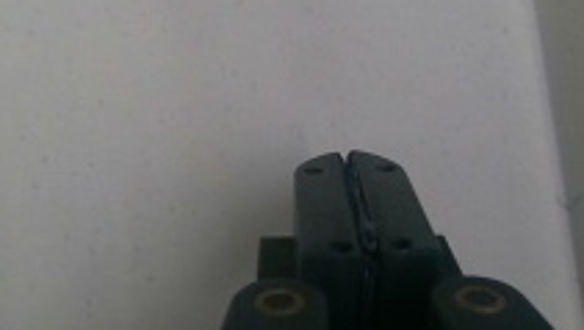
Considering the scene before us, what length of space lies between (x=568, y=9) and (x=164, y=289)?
0.333ft

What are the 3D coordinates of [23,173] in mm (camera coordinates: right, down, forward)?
(-48, 1, 106)

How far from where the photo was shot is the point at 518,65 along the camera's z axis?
0.438 ft

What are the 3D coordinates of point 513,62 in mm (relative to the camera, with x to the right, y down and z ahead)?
(49, -23, 133)

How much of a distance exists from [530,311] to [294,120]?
0.065 m

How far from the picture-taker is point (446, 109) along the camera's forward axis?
12.8 centimetres

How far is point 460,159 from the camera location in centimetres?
12.7

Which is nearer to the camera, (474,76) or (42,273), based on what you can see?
(42,273)

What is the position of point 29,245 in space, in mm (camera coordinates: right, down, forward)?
(-46, 14, 105)

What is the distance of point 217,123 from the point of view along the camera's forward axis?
0.381 feet

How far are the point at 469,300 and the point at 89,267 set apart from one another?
0.068 meters

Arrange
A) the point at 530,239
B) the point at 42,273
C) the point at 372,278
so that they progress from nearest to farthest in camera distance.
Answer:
the point at 372,278
the point at 42,273
the point at 530,239

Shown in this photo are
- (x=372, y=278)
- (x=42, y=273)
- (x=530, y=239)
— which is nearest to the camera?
(x=372, y=278)

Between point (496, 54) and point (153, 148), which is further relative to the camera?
point (496, 54)

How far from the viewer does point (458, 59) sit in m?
0.130

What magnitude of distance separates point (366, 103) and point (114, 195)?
5.3 cm

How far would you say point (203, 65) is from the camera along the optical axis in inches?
4.61

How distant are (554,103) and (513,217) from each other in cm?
2.7

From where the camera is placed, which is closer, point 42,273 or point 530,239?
point 42,273

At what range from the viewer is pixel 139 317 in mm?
107

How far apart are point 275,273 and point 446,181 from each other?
2.30 inches

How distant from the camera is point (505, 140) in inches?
5.11

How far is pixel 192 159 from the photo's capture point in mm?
114
